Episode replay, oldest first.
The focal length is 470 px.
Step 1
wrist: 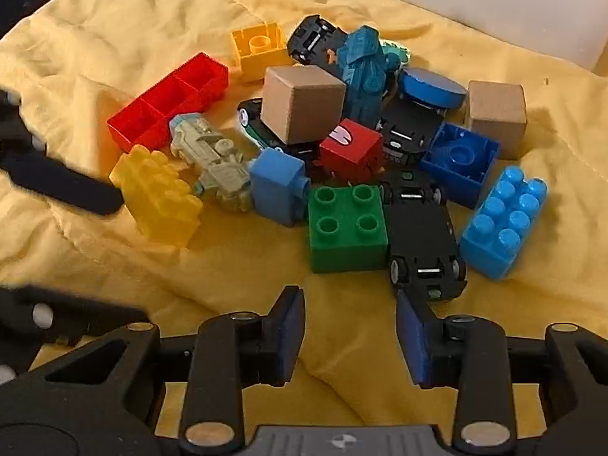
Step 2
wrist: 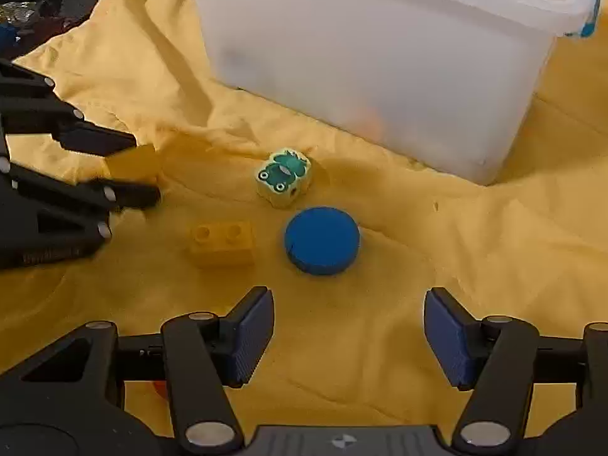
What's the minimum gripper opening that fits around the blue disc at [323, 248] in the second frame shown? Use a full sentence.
A grasp on the blue disc at [323, 248] in the second frame shown requires a jaw opening of about 0.039 meters.
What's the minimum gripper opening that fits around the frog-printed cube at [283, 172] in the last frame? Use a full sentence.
The width of the frog-printed cube at [283, 172] in the last frame is 0.033 meters.
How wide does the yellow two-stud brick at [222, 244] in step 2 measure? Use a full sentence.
The yellow two-stud brick at [222, 244] in step 2 measures 0.022 meters across.
